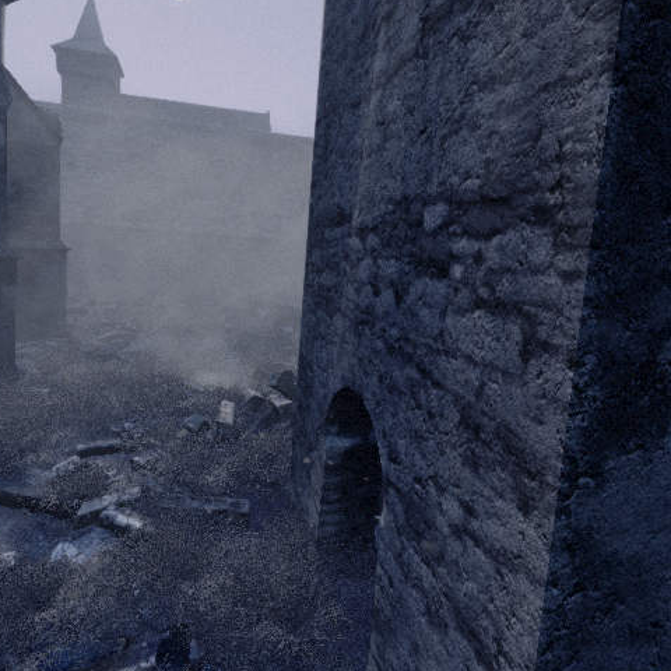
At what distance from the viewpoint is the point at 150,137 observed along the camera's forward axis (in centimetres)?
2271

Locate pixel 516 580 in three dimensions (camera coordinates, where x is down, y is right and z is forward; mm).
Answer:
(836, 620, 1667)

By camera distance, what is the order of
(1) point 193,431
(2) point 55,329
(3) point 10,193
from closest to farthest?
(1) point 193,431
(3) point 10,193
(2) point 55,329

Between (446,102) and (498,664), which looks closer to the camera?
(498,664)

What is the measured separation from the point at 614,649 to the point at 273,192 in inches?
907

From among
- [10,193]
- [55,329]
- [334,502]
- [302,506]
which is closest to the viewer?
[334,502]

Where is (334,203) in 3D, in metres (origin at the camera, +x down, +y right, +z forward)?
(-1.11, -0.01, 3.64)

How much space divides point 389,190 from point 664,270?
1542 millimetres

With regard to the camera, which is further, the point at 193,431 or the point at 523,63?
the point at 193,431

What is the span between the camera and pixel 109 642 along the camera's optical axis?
3197 mm

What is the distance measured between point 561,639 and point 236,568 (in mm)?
2557

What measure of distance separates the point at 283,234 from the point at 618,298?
20539mm

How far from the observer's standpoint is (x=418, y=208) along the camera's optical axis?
2301mm

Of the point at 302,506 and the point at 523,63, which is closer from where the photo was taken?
the point at 523,63

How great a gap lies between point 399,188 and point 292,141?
25.9m

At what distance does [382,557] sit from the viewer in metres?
2.73

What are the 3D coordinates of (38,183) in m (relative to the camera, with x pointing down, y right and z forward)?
(-3.47, -6.76, 9.57)

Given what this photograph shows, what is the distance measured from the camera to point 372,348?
2.87 m

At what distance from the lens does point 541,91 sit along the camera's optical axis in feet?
4.89

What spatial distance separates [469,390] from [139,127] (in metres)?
26.6

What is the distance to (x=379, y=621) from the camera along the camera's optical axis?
276cm

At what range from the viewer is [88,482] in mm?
4871

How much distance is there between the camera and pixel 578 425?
4.77 feet
